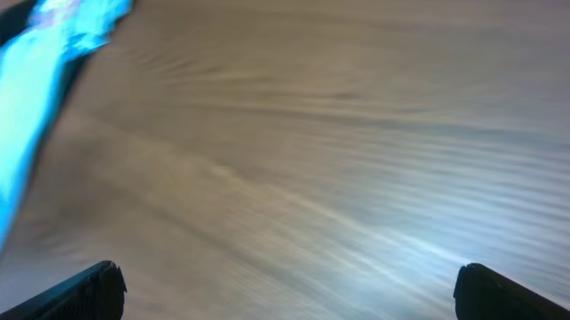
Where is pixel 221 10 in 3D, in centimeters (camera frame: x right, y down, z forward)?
(-8.8, -20.9, 49.0)

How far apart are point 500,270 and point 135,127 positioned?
0.445 metres

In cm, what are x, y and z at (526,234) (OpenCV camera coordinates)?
(19.1, 5.9, 27.7)

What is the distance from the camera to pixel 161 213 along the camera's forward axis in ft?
1.376

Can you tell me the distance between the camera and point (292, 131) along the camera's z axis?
38.7 cm

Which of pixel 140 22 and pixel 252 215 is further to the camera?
pixel 140 22

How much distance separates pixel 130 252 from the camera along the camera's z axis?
1.376 feet

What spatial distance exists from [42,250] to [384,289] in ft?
1.460

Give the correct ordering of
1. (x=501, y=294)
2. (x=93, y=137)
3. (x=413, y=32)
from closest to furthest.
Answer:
1. (x=501, y=294)
2. (x=413, y=32)
3. (x=93, y=137)

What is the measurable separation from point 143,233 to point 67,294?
0.372 m

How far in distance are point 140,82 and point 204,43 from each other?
0.362 ft

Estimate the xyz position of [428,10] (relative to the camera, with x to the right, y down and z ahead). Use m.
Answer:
(0.152, -0.159, 0.368)

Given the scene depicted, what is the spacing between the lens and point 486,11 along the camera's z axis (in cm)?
34.4

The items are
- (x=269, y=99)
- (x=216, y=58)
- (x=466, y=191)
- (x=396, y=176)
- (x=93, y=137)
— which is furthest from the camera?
(x=93, y=137)

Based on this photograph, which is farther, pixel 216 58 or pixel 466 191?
pixel 216 58

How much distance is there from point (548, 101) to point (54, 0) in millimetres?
761

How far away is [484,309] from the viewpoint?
82 millimetres

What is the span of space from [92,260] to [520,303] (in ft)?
1.554

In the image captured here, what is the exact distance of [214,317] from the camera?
355mm

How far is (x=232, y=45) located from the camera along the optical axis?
46.0cm

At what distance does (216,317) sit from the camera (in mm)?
354

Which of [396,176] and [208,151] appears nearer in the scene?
[396,176]

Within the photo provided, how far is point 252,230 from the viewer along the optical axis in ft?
1.207
